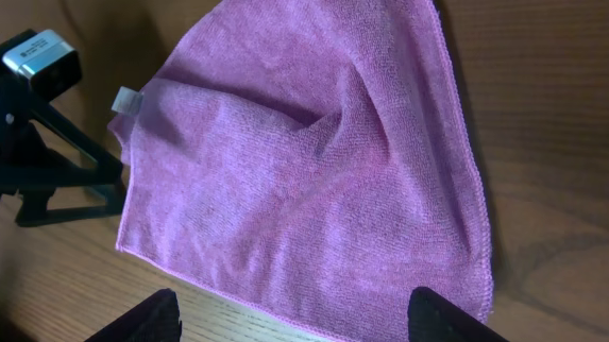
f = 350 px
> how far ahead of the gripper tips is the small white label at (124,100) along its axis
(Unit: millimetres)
199 mm
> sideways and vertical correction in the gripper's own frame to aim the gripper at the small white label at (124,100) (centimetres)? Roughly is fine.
13 cm left, then 2 cm up
